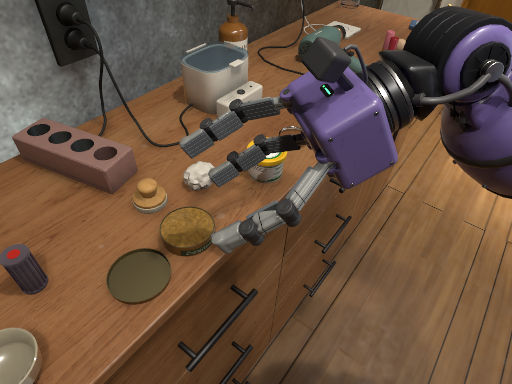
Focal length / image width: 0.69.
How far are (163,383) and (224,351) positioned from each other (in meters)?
0.219

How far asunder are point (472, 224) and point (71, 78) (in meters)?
1.716

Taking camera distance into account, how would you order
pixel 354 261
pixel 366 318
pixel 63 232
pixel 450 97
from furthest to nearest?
1. pixel 354 261
2. pixel 366 318
3. pixel 63 232
4. pixel 450 97

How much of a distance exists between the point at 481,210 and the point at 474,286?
0.476m

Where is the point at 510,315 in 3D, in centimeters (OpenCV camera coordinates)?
(95.4, 46.3, 133.8)

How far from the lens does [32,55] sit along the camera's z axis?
60.9 cm

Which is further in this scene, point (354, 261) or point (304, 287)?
point (354, 261)

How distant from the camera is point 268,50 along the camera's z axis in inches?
40.62

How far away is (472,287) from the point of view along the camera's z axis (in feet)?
4.653

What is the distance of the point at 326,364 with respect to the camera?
1.183m

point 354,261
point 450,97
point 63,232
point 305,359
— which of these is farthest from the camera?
point 354,261

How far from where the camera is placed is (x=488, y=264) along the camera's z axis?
150.2 cm

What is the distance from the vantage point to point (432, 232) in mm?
1616

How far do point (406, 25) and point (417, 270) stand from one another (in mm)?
938

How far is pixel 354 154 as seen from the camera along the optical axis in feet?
0.971

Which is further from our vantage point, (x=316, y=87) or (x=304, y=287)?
(x=304, y=287)

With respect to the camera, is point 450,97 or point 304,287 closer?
point 450,97

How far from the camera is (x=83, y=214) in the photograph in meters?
0.557

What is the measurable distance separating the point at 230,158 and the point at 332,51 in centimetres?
18.4

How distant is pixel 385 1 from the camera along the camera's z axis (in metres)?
1.732

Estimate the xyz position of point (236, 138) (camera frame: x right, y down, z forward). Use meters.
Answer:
(-0.039, -0.108, 0.718)

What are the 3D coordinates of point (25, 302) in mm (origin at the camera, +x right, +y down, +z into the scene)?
(-290, 139, 449)

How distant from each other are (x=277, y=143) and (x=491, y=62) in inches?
7.86
